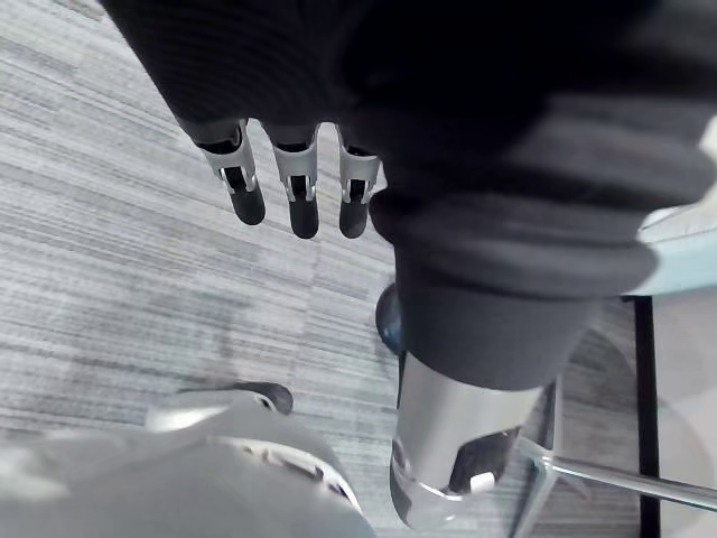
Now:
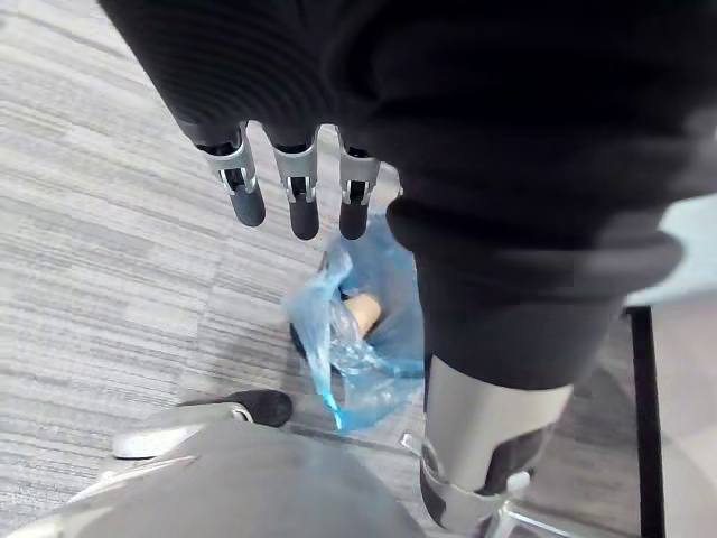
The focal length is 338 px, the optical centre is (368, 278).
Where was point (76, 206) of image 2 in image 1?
[200, 210]
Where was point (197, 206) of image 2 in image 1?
hidden
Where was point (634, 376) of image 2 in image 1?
[636, 353]
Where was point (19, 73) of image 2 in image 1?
[123, 66]
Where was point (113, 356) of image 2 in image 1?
[248, 349]
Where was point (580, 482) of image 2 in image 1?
[597, 439]
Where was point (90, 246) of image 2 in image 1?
[216, 248]
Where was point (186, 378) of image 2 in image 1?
[306, 365]
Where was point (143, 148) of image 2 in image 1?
hidden
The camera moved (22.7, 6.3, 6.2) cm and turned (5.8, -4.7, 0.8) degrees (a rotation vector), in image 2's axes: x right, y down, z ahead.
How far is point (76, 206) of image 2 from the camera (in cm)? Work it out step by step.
In image 1: (200, 210)
Lens distortion: small
Corrected for the turn = (200, 210) rotated by (-5.8, 4.7, -0.8) degrees = (235, 249)
Parallax in x = 235 - 76 = 159 px
Pixels from centre = 235 - 368 = -133 px
Depth = (focal length × move right - pixels from centre × move ahead) / parallax = (338 × 22.7 - (-133) × 6.2) / 159 = (7672.6 - (-824.6)) / 159 = 8497.2 / 159 = 53.4 cm
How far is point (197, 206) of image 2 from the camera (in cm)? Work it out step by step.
In image 1: hidden, so can't triangulate
Depth by eye ≈ 60.9 cm
